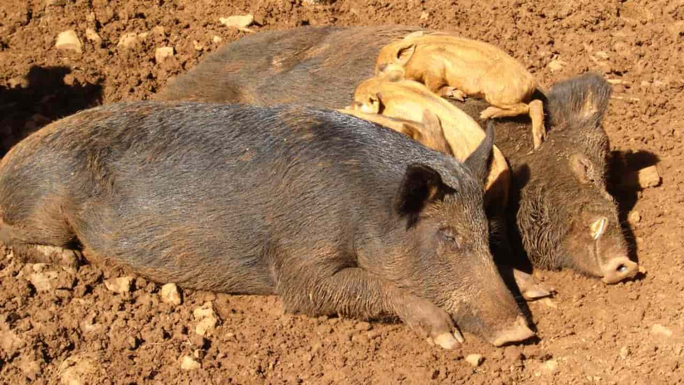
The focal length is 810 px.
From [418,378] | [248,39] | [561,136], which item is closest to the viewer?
[418,378]

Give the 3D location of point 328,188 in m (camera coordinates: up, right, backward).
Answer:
(0.02, -0.07, -4.32)

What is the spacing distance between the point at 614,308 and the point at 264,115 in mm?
2302

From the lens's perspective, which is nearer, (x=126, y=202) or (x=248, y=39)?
(x=126, y=202)

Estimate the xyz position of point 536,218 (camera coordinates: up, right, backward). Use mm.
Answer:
(-159, 1195, -4973)

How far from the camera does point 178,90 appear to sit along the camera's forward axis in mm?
6184

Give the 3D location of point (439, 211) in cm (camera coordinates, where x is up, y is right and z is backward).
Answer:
(-10, 51, -421)

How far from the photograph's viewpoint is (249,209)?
14.5ft

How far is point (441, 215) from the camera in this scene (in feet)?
13.8

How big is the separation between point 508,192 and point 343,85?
1.48 m

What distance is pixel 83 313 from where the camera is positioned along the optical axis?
14.5 feet

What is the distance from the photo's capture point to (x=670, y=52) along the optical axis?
6.59 meters

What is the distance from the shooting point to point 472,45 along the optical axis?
5.27 metres

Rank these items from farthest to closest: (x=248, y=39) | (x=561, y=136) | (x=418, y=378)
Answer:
(x=248, y=39) → (x=561, y=136) → (x=418, y=378)

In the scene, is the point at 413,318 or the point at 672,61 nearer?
the point at 413,318

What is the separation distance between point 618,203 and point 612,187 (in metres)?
0.61

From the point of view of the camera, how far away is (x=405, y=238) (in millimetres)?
4223

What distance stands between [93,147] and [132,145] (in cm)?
23

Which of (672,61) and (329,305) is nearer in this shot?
(329,305)

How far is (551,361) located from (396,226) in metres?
1.08

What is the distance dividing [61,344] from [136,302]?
48 cm

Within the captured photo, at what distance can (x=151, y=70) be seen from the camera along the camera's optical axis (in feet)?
21.3

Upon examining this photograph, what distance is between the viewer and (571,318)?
455cm
